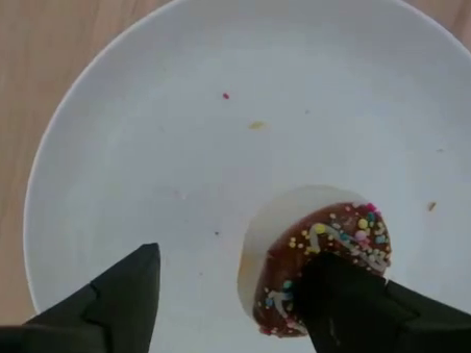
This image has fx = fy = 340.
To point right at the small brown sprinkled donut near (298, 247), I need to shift 20 millimeters to the right and 9 millimeters up.
